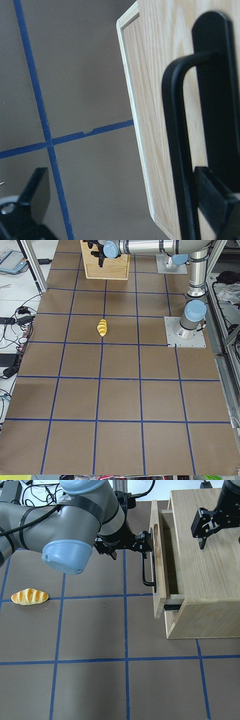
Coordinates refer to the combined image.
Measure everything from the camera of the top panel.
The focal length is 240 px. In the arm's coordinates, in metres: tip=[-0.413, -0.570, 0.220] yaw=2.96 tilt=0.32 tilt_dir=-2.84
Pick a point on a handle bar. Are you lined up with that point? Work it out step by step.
Handle bar: at (175, 148)
Going straight down, the gripper lands at: (74, 133)
Offset right in the picture ≈ 0.024 m
Offset up in the picture ≈ 0.022 m, ignoring height (the point only appears below the landing spot because of the viewpoint)
Picture right, in the arm's axes = (cos(yaw), sin(yaw)) = (cos(2.96), sin(2.96)) = (-0.984, 0.181)
Picture up, in the arm's axes = (-sin(yaw), cos(yaw)) = (-0.181, -0.984)
Move = offset right × picture right + offset up × picture up = 0.024 × (-0.984, 0.181) + 0.022 × (-0.181, -0.984) = (-0.028, -0.017) m
Goal = tip + move = (-0.413, -0.570) + (-0.028, -0.017) = (-0.441, -0.587) m
Distance to move = √((-0.028)² + (-0.017)²) = 0.033 m
Lined up (within 0.02 m)? 0.033 ≥ 0.02, so no
